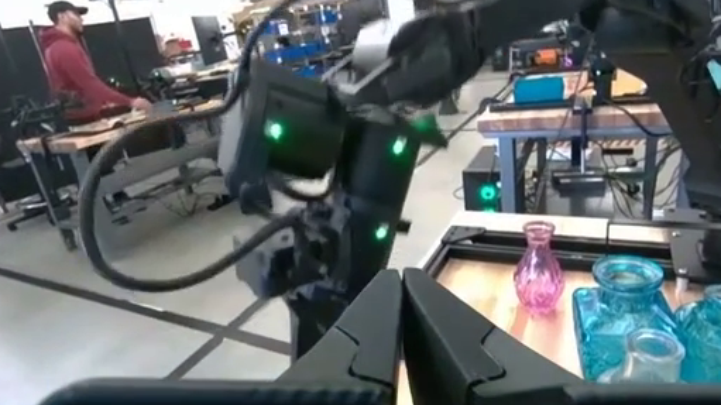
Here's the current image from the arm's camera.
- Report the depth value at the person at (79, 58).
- ~3.22 m
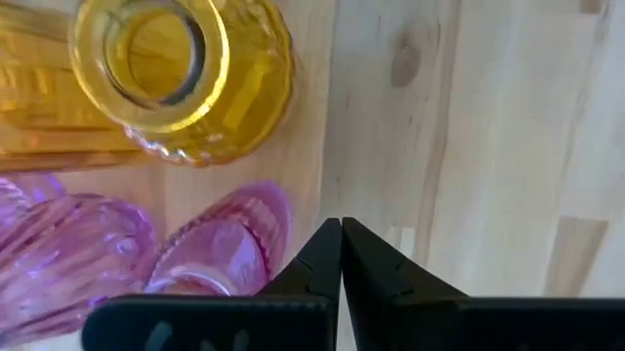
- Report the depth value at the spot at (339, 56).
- ~0.20 m
